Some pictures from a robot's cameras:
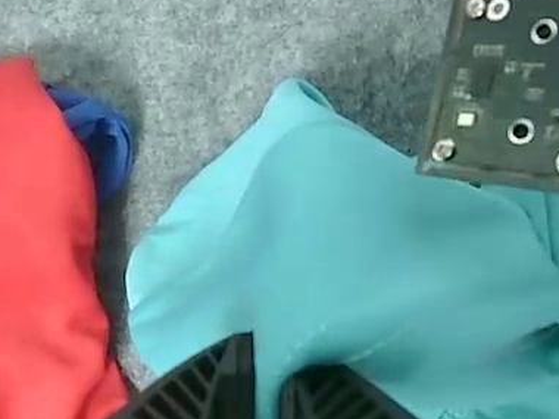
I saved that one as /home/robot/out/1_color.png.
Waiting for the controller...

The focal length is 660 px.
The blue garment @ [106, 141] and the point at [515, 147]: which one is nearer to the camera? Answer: the point at [515, 147]
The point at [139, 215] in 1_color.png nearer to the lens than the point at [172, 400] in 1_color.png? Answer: no
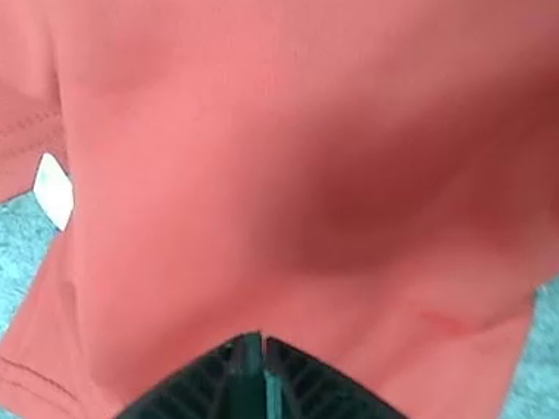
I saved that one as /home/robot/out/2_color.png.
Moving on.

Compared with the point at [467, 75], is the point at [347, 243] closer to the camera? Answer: no
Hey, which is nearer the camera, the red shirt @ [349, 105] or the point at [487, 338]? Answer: the red shirt @ [349, 105]
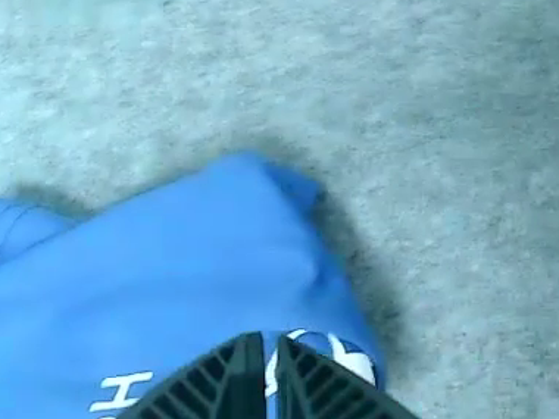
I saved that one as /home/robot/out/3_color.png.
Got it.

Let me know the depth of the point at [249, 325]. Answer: 231mm
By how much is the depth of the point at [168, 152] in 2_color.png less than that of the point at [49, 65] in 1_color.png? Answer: 143mm
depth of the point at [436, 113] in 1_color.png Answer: 129mm
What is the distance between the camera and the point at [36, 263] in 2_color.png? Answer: 202mm
